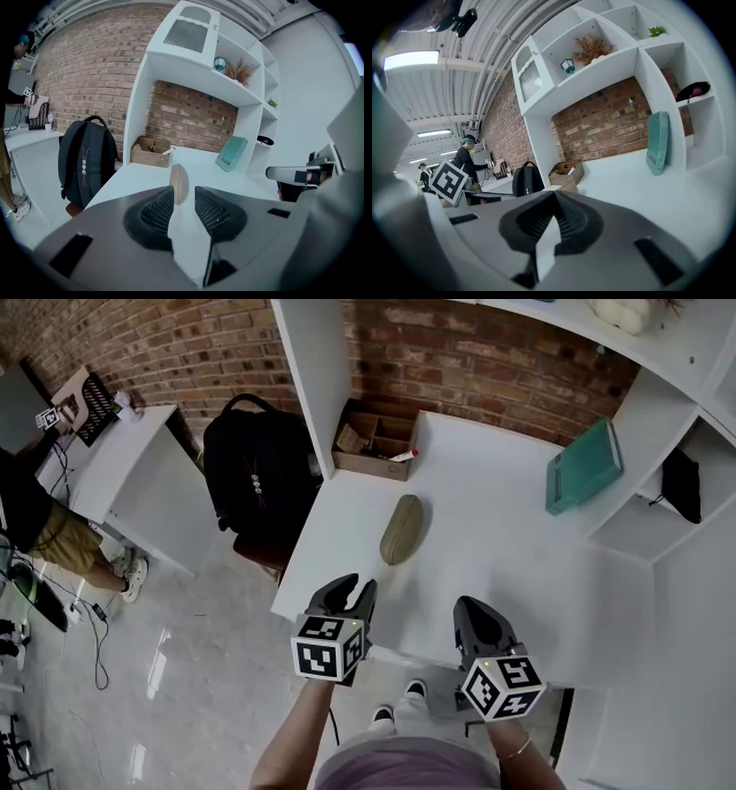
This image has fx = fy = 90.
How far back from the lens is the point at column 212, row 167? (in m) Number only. 0.555
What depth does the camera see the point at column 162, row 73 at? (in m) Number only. 0.407
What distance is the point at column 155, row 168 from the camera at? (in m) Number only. 0.394
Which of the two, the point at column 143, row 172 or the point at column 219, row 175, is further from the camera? point at column 219, row 175
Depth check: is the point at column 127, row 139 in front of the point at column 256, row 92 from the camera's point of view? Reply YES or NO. YES
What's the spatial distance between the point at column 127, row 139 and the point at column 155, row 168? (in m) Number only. 0.182
